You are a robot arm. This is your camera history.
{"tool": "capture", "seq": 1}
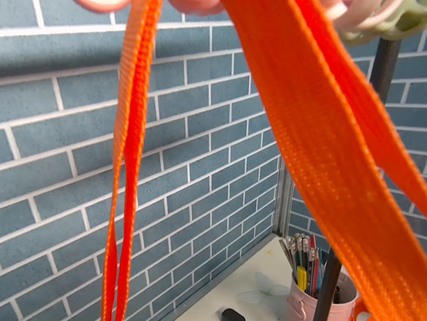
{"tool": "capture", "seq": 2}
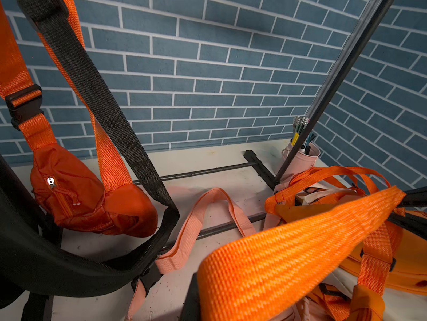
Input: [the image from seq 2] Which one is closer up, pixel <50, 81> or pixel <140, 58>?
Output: pixel <50, 81>
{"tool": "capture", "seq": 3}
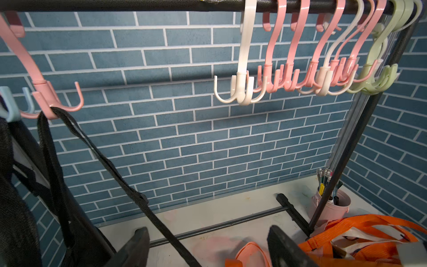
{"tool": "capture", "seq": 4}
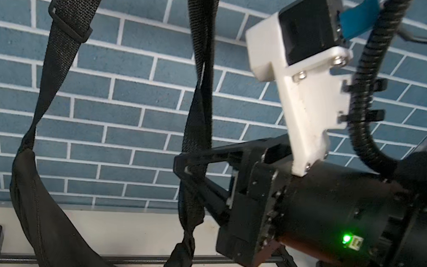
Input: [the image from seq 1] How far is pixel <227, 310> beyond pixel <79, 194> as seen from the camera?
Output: 7.2 inches
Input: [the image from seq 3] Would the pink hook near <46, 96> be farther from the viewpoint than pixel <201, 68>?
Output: no
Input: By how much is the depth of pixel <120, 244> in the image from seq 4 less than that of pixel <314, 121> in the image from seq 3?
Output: 6.6 inches
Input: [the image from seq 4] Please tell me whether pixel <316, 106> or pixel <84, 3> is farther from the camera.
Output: pixel <316, 106>
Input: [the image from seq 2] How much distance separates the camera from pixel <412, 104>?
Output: 23.4 inches
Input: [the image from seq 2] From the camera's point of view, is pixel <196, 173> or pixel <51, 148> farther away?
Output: pixel <196, 173>
